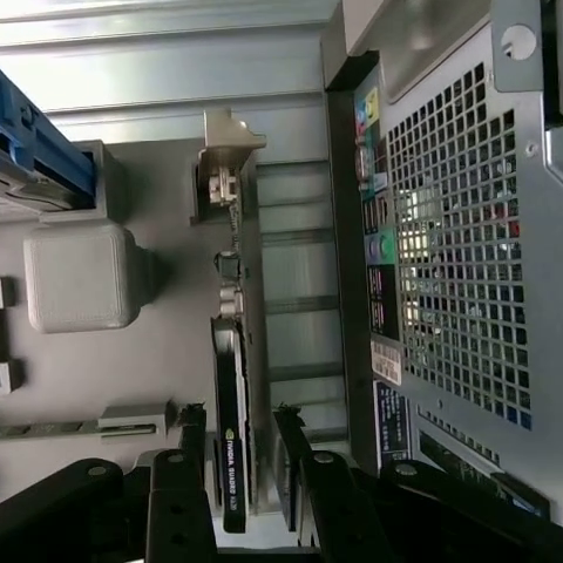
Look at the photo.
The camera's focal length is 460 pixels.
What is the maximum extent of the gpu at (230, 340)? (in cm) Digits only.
9
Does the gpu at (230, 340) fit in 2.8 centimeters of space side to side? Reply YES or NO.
YES
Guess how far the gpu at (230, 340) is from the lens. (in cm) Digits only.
19
